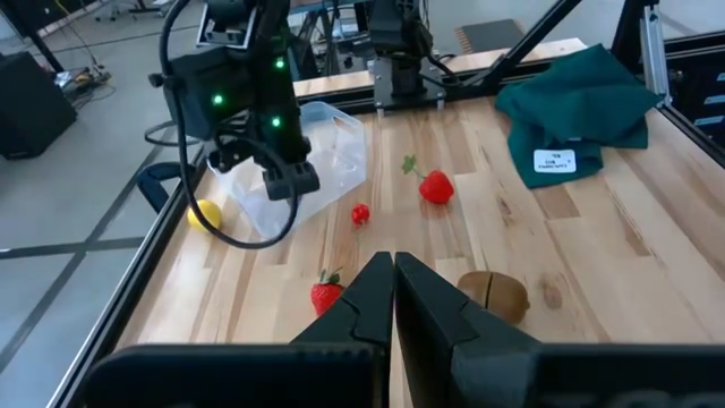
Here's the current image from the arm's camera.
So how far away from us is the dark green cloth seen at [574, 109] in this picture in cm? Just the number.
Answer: 50.1
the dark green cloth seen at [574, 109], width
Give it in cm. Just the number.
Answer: 20.0
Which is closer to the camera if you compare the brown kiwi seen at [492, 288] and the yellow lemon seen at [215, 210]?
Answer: brown kiwi
